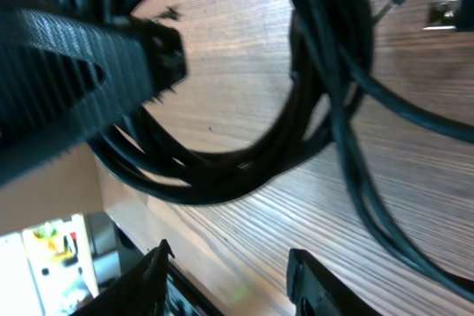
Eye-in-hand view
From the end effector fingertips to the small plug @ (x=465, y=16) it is 16 cm.
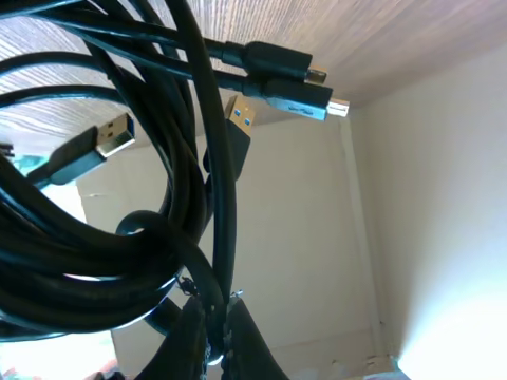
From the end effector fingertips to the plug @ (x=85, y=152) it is 14 cm.
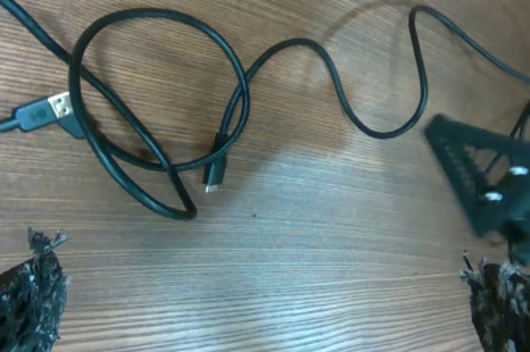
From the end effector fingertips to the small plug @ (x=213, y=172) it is 22 cm.
